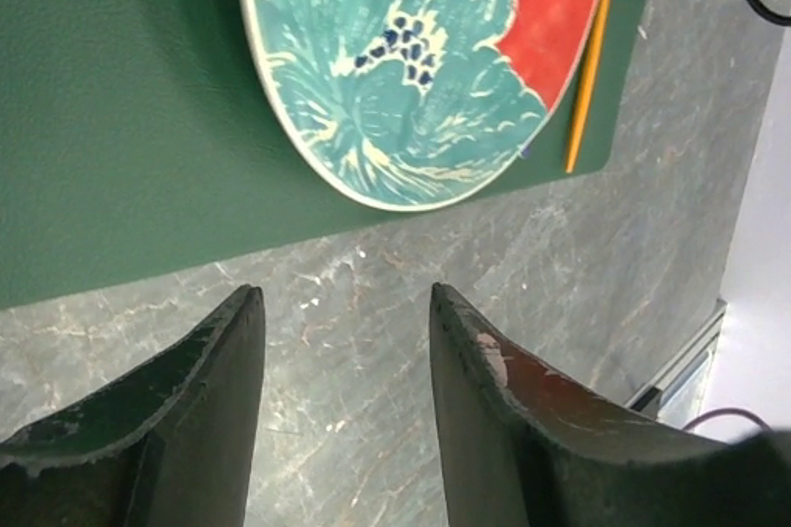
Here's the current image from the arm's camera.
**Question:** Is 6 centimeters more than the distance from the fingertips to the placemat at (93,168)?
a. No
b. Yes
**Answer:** a

